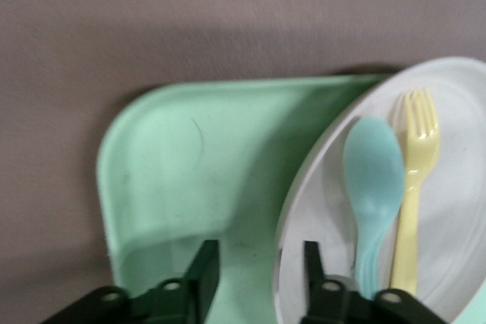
Lining up the fingers on the teal spoon near (x=372, y=157) means moving them 0.058 metres right and 0.056 metres up.
To touch the plate near (x=471, y=195), the robot must shift its gripper 0.147 metres right, 0.021 metres up and 0.080 metres forward.
For a straight-on approach to the fork near (x=422, y=126), shift the end effector 0.092 metres right and 0.071 metres up.
Along where the gripper points, the separation between its tips and the teal spoon near (x=372, y=157) is 0.016 metres.
The TCP must translate sideways to align with the tray near (x=200, y=160), by 0.026 metres left.
Going by the hand-eye camera, the hand must shift toward the tray near (x=200, y=160) up.
